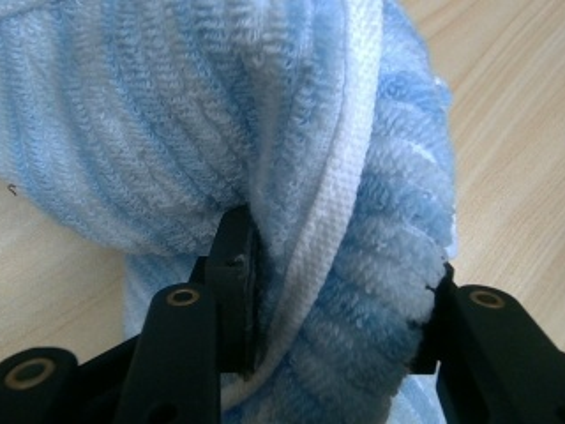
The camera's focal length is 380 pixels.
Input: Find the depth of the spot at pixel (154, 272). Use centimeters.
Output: Depth: 10.9 cm.
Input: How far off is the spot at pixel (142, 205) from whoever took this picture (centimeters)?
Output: Looks like 10.7 cm.
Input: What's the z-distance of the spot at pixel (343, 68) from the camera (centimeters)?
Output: The spot at pixel (343, 68) sits about 6.9 cm away.
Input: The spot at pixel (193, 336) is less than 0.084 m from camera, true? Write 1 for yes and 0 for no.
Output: 1
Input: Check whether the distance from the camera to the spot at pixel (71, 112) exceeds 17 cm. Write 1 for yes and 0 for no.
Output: 0
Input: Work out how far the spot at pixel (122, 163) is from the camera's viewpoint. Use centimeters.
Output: Around 10.1 cm.
